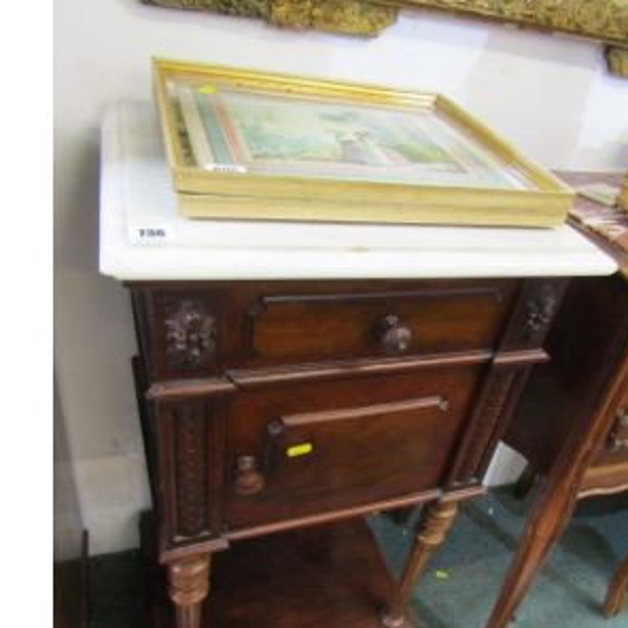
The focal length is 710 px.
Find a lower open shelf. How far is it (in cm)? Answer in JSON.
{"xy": [281, 612], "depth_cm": 99.3}
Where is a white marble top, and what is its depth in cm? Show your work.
Location: (295, 242)
Opposite edges: (105, 204), (609, 272)
Apparent span = sqrt((609 - 105)^2 + (272 - 204)^2) = 509 px
Real span: about 39.8 cm
Distance = focal length * real span / apparent span = 710 * 39.8 / 509 = 55.5 cm
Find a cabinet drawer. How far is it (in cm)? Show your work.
Location: (372, 323)
Opposite edges: (245, 332), (503, 315)
Apparent span = sqrt((503 - 245)^2 + (332 - 315)^2) = 259 px
Real span: about 22.6 cm
Distance = focal length * real span / apparent span = 710 * 22.6 / 259 = 62.0 cm
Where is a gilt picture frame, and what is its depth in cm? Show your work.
Location: (340, 153)
Opposite edges: (162, 124), (569, 192)
Apparent span = sqrt((569 - 162)^2 + (192 - 124)^2) = 413 px
Real span: about 36.8 cm
Distance = focal length * real span / apparent span = 710 * 36.8 / 413 = 63.3 cm
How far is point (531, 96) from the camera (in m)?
0.933
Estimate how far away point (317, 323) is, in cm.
59.7
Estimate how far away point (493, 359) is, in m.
0.695
